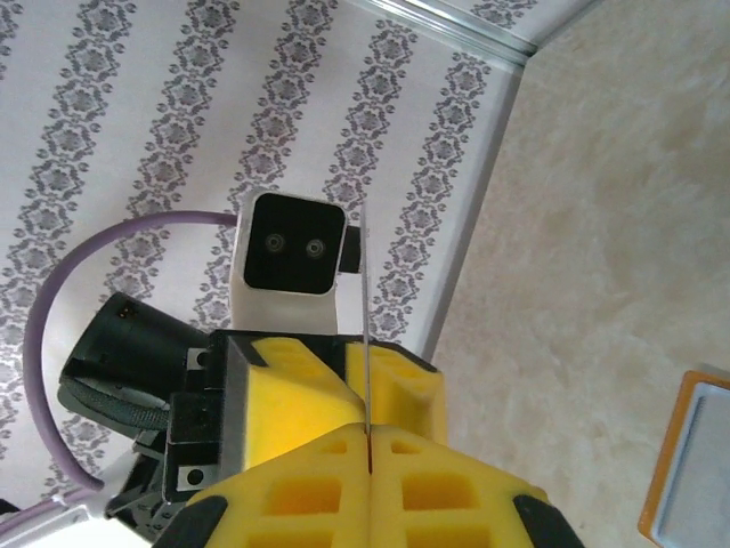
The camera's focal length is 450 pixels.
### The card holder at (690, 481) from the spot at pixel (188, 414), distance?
26.6cm

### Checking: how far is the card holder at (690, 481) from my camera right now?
24.7cm

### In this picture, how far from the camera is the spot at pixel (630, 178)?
38.5cm

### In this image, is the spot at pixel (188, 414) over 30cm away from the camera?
no

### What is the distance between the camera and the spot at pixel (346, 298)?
71.8cm

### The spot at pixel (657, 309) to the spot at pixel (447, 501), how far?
31.3cm

